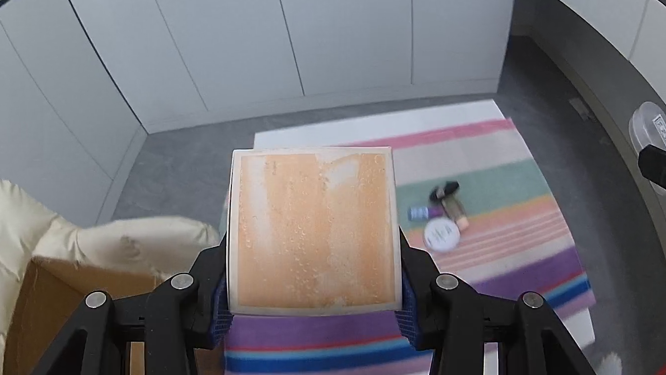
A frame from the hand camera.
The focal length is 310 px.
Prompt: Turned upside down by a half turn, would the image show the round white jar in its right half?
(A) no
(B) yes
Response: (A) no

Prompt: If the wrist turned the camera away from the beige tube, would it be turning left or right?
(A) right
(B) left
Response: (B) left

